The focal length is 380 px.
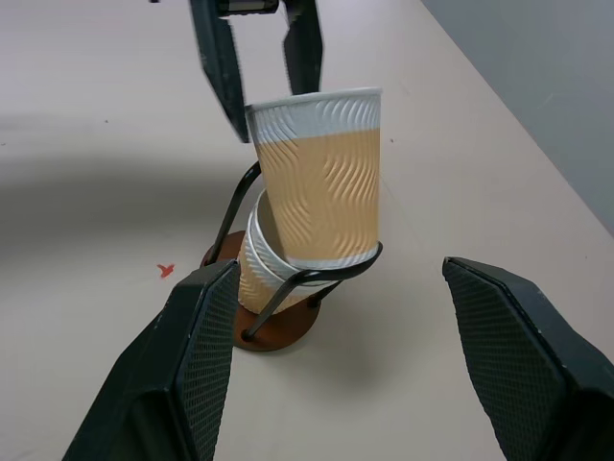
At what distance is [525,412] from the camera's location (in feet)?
0.23

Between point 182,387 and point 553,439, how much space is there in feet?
0.20

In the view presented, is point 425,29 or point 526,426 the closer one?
point 526,426

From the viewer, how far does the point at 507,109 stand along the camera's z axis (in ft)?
2.27

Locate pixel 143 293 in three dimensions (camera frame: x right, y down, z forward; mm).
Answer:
(-117, 46, 280)

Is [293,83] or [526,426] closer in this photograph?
[526,426]

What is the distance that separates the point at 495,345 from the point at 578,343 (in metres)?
0.02

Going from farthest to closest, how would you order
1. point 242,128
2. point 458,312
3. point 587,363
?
point 242,128, point 458,312, point 587,363

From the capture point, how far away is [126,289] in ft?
0.91

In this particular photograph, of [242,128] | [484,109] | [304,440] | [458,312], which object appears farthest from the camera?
[484,109]

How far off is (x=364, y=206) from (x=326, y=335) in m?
0.15

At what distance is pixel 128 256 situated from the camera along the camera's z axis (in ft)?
0.95

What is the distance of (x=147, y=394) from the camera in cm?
5.8

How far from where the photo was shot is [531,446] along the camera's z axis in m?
0.07

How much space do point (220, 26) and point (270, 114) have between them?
46 mm

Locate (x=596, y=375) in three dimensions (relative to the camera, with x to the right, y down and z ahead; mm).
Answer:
(47, 23, 60)

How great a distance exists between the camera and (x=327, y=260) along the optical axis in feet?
0.67

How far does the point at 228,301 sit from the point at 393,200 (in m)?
0.37

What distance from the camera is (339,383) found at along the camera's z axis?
299 millimetres

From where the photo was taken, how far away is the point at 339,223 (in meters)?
0.20

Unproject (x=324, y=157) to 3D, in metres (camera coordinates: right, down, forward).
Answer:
(0.011, -0.034, 0.180)

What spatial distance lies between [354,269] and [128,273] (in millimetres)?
176

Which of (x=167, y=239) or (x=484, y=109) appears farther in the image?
(x=484, y=109)
